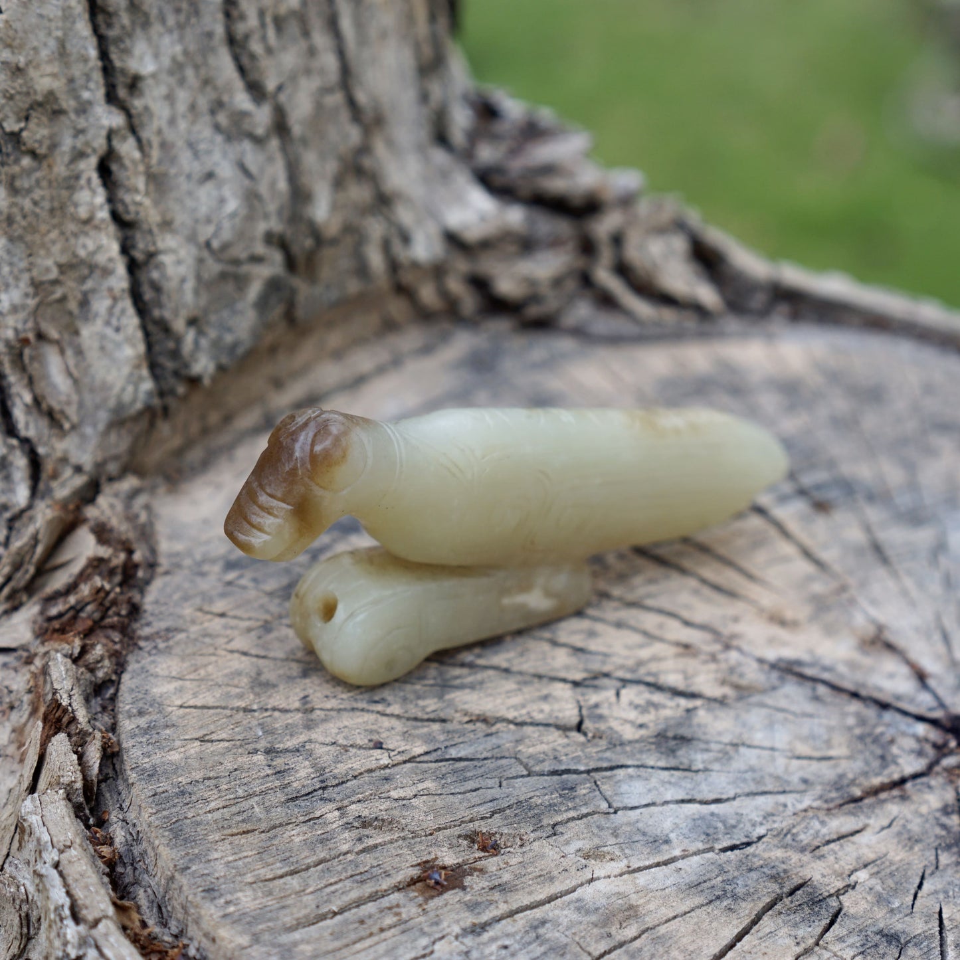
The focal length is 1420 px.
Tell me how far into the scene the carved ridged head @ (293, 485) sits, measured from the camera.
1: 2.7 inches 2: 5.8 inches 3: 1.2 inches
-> 2
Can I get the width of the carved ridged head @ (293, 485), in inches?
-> 0.4 inches.
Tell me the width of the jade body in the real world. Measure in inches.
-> 0.7 inches.
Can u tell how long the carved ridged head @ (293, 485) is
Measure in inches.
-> 0.7 inches.
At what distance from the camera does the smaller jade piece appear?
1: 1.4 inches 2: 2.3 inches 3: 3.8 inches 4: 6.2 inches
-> 4
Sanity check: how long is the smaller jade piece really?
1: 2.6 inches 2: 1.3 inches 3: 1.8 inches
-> 2
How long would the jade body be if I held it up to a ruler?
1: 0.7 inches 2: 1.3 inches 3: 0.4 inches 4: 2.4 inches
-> 4
